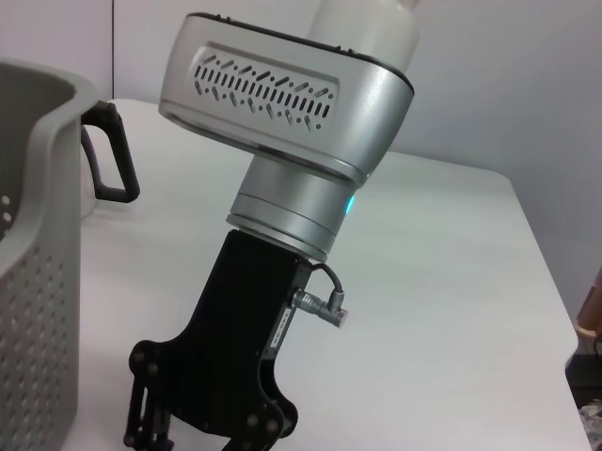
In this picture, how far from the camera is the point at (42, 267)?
Estimated at 24.3 centimetres.
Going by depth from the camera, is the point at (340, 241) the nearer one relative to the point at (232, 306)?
no
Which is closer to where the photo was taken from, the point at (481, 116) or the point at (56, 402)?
The point at (56, 402), I think.
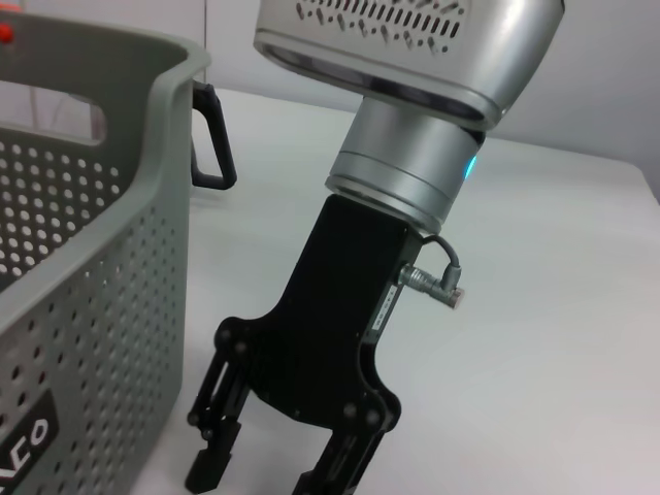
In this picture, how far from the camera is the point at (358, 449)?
Estimated at 24.0 centimetres.
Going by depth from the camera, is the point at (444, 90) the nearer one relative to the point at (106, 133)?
yes
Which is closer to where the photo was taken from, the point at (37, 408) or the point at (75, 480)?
The point at (37, 408), I think.
